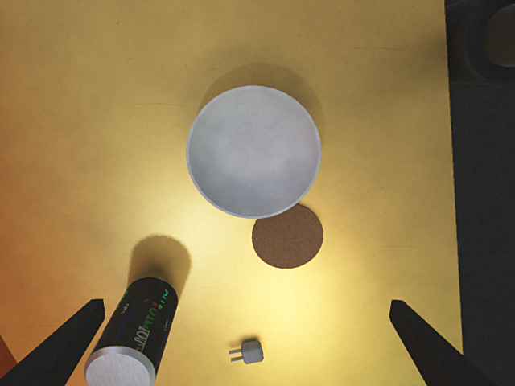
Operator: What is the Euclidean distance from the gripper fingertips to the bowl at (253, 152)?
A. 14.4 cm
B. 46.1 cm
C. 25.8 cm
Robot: C. 25.8 cm
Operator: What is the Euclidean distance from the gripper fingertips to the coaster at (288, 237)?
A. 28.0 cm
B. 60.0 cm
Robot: A. 28.0 cm
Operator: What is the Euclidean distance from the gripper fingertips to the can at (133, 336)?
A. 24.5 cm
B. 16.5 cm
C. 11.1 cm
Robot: A. 24.5 cm
